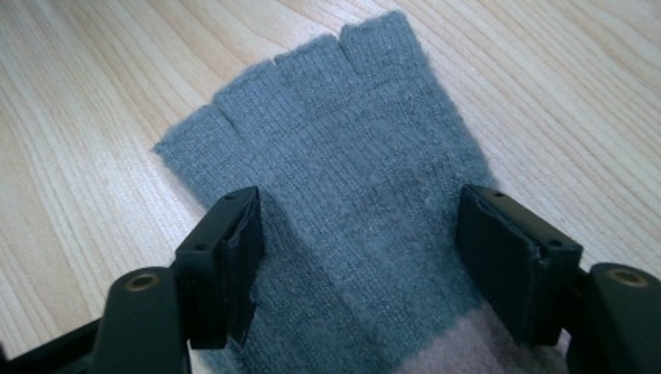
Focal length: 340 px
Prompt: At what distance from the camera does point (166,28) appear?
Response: ~0.136 meters

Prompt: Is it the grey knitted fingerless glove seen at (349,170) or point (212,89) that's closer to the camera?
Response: The grey knitted fingerless glove seen at (349,170)

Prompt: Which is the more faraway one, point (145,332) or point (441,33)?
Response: Point (441,33)

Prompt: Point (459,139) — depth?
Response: ~0.102 meters

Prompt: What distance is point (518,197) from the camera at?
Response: ~0.117 meters

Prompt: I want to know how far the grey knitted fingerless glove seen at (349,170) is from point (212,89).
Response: ~0.065 meters

